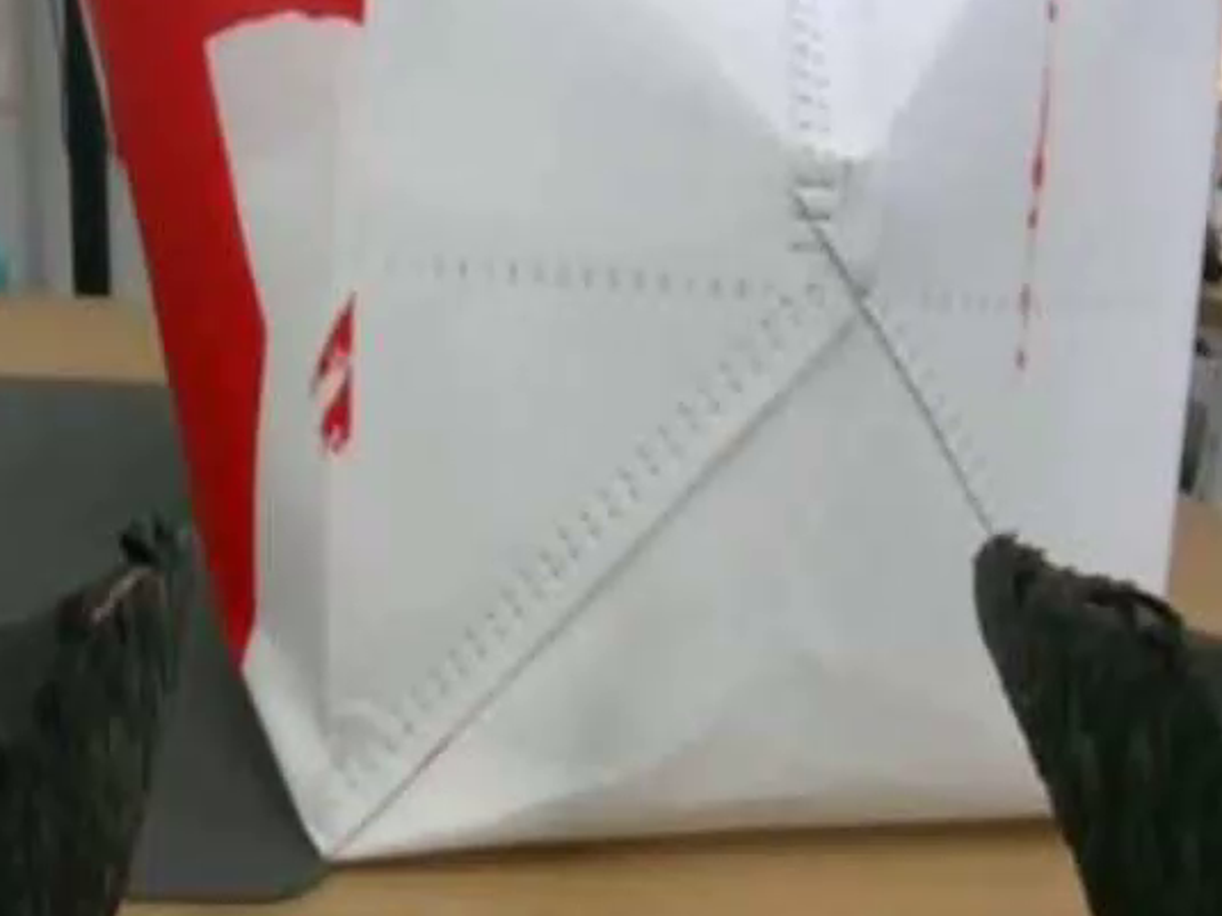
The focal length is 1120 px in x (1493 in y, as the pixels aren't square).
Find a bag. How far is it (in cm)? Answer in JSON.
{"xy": [672, 170], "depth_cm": 21.6}
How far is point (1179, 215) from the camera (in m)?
0.234
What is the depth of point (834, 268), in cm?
22.1
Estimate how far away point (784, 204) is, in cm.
21.9
